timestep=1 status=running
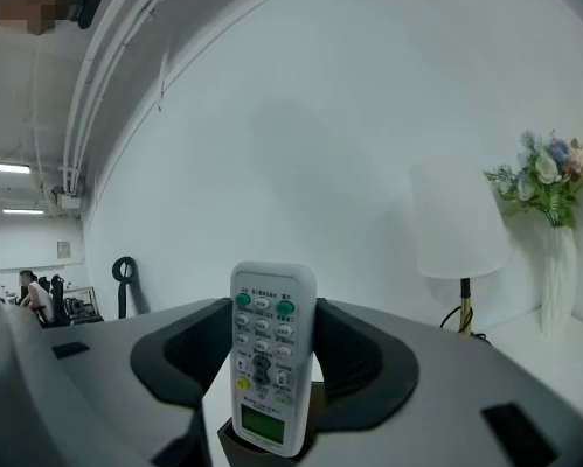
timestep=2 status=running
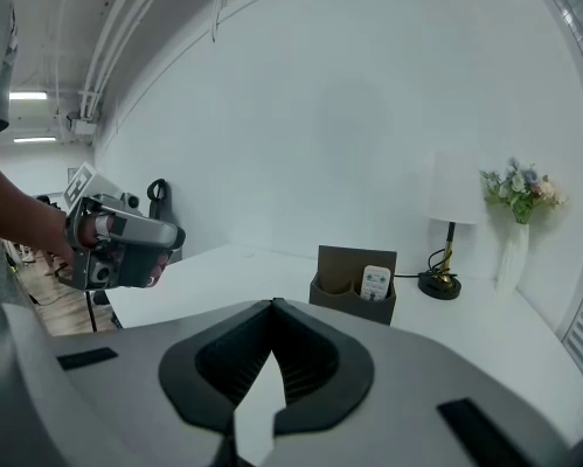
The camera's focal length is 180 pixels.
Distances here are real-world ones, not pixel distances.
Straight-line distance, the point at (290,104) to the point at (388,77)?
~37.7 centimeters
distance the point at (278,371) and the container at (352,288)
~19.5 centimeters
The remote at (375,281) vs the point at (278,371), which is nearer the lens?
The point at (278,371)
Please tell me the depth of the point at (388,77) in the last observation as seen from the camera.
~42.4 centimeters
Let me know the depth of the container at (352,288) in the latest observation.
~32.6 centimeters
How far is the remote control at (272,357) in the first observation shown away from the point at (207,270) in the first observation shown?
~58.6 centimeters
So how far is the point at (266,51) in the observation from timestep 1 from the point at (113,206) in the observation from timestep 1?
~187.9 centimeters
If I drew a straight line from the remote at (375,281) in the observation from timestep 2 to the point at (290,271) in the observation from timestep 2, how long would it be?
~34.1 centimeters
